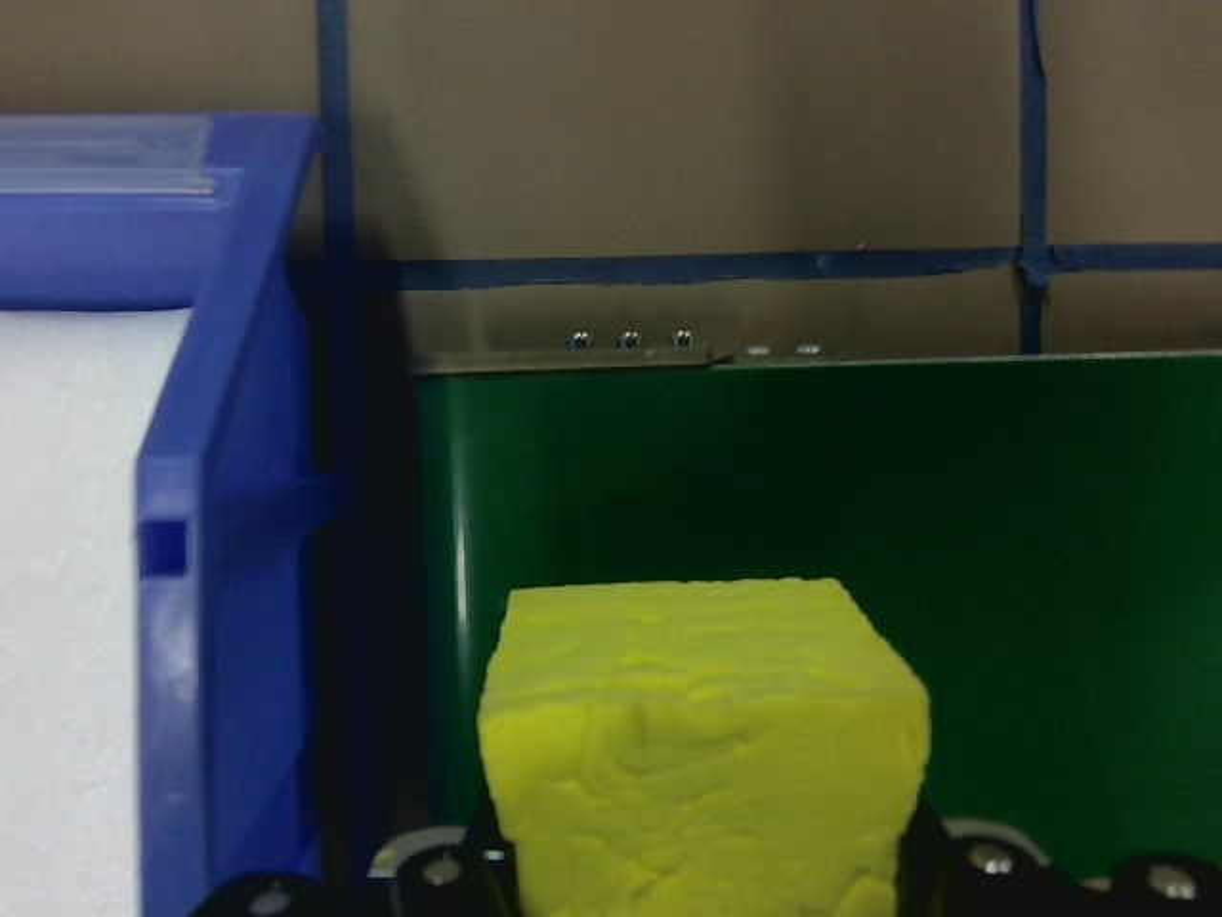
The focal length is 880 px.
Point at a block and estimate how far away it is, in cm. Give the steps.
Pixel: (707, 749)
Endpoints: (482, 747), (928, 747)
Size in pixels = 928 − 482 = 446 px
Actual size ≈ 6.4 cm
Distance from the camera = focal length × actual size / size in pixels = 880 × 6.4 / 446 = 12.6 cm
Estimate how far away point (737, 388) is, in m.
0.256
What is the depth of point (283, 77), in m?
0.318
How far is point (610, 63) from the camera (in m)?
0.325
